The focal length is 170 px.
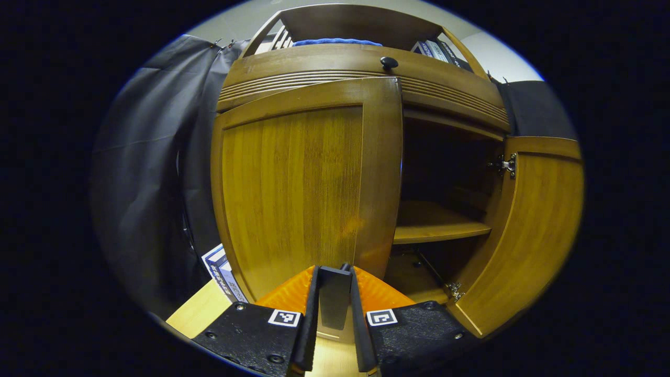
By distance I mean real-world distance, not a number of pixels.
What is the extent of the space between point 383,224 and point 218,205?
0.836 ft

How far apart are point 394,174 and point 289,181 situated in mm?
112

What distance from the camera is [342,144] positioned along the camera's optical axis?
15.5cm

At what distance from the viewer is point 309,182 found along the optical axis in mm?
175

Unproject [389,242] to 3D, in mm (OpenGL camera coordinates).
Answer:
(53, -58, -151)

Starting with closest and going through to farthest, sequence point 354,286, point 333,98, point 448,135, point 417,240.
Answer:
point 354,286, point 333,98, point 417,240, point 448,135

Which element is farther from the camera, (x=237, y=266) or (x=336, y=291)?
(x=237, y=266)

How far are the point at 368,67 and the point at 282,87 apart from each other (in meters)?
0.13

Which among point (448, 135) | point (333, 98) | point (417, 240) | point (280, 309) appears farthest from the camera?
point (448, 135)

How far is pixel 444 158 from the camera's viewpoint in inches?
17.89

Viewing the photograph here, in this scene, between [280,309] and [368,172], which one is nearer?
[280,309]

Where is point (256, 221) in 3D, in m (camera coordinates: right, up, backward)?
(-0.110, -0.049, -0.211)

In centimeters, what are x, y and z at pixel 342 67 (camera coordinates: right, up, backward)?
(1.0, 20.6, -18.3)

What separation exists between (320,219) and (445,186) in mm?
454

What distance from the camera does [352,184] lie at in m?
0.16

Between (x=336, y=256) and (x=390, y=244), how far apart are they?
6.4 centimetres

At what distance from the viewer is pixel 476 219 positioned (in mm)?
287

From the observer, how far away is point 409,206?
42.7 centimetres

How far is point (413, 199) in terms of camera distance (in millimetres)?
510

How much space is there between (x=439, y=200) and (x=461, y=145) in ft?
0.71

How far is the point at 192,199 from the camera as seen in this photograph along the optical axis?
511 millimetres

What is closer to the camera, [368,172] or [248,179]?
[368,172]

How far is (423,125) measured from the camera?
23.7 centimetres
